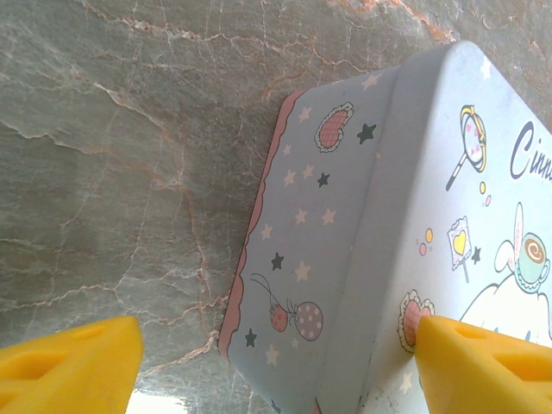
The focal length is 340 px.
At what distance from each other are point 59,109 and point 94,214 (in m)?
0.034

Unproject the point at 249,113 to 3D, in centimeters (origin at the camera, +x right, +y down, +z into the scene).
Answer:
(-0.9, -3.9, 14.0)

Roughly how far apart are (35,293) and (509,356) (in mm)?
126

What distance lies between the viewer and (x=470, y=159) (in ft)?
0.314

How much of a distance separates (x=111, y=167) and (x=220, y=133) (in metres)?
0.042

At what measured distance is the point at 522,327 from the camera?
136 millimetres

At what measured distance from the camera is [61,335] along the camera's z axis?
7.8cm

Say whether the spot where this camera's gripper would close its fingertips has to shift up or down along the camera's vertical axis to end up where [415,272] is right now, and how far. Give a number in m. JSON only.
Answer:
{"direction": "up", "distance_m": 0.018}

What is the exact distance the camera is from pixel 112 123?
0.110m

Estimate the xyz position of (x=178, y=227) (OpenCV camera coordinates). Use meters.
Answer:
(-0.035, 0.007, 0.127)

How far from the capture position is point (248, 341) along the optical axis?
12.2 centimetres

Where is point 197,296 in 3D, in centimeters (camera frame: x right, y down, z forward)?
(-2.9, 3.5, 13.5)

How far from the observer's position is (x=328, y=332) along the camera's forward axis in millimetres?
94

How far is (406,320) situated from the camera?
0.288ft

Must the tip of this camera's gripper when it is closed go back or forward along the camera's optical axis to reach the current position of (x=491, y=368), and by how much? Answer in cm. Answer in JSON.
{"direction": "back", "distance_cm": 3.0}

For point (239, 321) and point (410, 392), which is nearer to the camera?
point (410, 392)

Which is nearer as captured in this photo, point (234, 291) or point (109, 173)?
point (109, 173)

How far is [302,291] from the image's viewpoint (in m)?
0.106

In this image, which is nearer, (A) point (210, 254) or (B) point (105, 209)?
(B) point (105, 209)

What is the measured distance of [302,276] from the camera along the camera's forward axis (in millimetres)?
108

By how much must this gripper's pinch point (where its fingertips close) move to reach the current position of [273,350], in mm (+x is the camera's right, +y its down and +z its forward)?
(-1, 11, 16)

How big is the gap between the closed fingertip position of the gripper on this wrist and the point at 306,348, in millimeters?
12

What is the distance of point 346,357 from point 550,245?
0.115m

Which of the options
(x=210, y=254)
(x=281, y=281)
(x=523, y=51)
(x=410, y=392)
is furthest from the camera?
(x=523, y=51)

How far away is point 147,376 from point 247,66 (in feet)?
0.414

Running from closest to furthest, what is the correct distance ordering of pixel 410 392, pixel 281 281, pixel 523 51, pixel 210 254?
pixel 410 392
pixel 281 281
pixel 210 254
pixel 523 51

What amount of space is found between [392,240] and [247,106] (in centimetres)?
8.3
